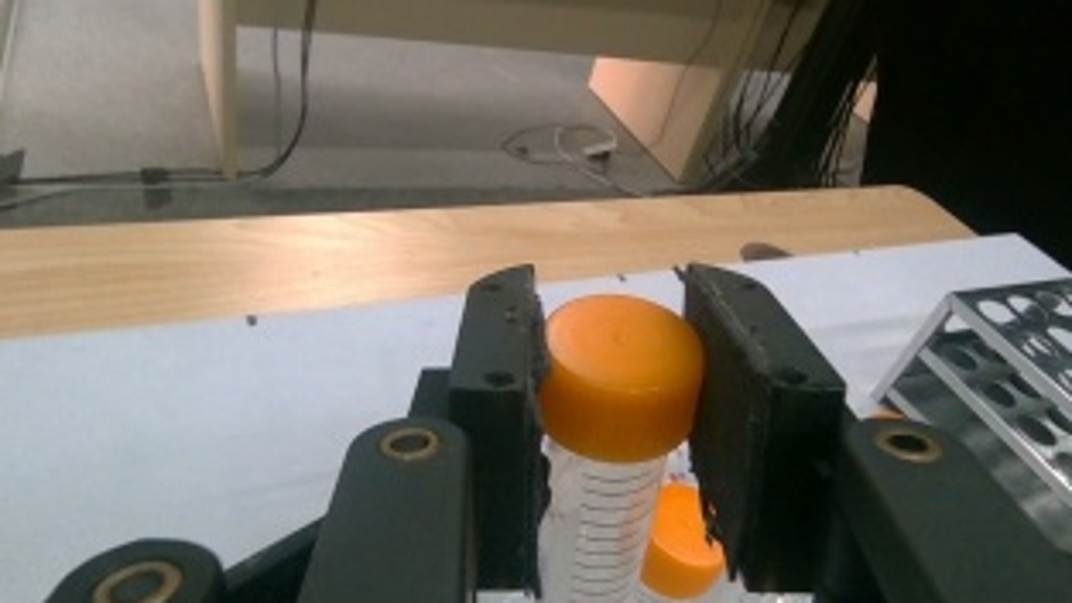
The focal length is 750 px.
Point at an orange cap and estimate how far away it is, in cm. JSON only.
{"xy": [628, 361], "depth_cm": 9.6}
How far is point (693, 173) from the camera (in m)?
1.93
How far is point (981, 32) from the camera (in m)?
1.22
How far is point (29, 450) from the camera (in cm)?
25.6
